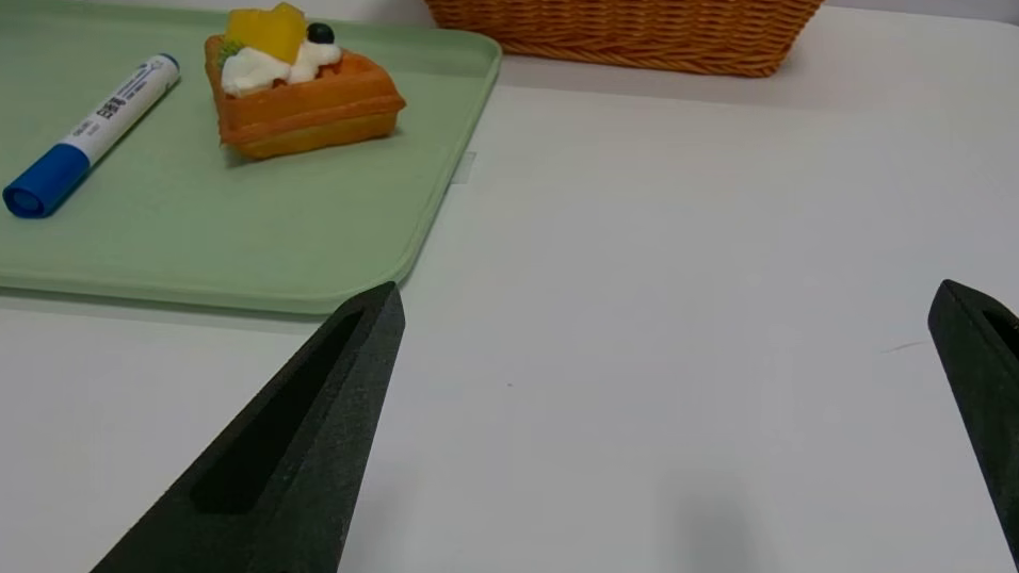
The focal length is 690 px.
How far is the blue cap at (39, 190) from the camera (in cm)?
29.6
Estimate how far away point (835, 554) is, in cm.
20.4
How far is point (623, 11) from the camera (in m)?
0.415
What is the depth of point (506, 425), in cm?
23.1
